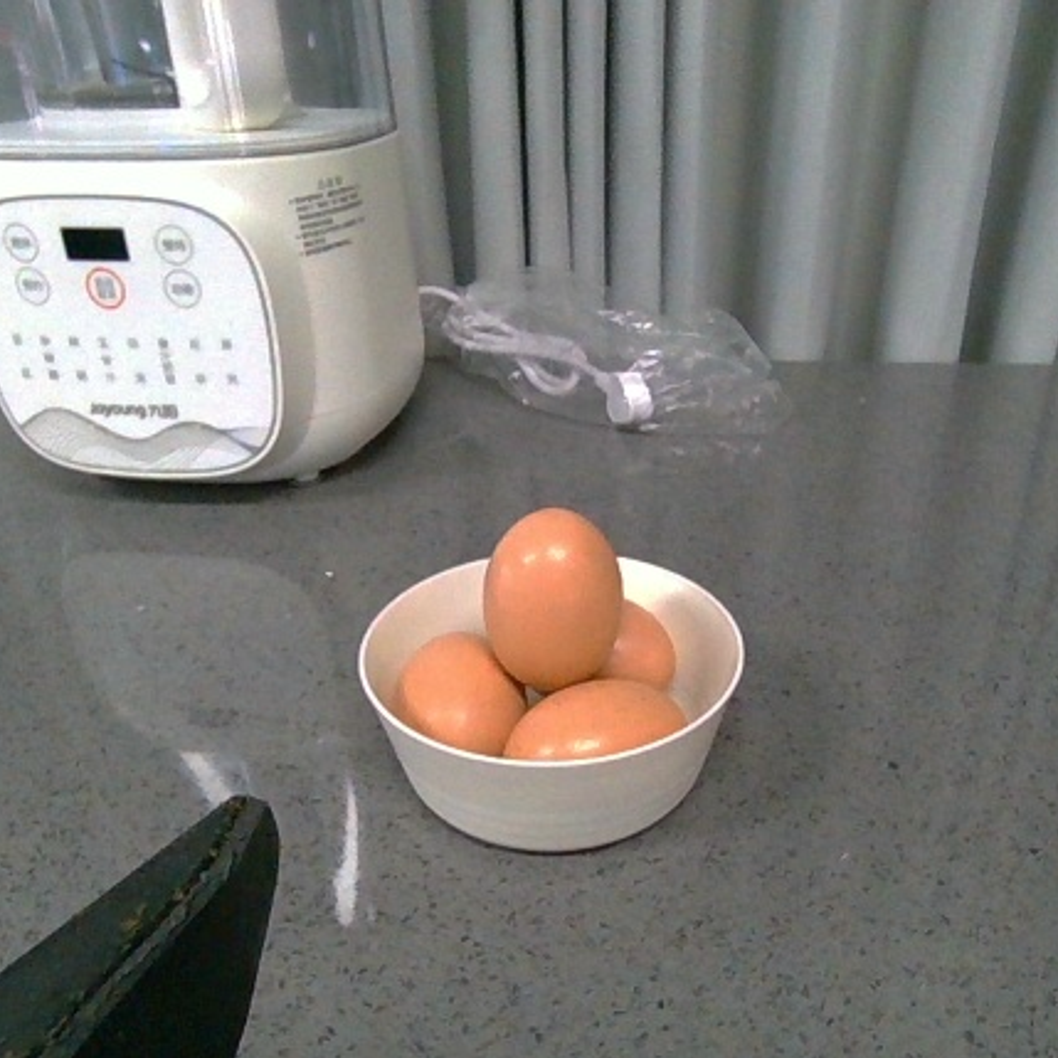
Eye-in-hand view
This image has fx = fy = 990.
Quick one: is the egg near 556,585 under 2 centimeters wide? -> Nope.
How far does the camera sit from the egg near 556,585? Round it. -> 28 centimeters.
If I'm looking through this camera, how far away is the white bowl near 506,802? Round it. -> 27 centimeters.
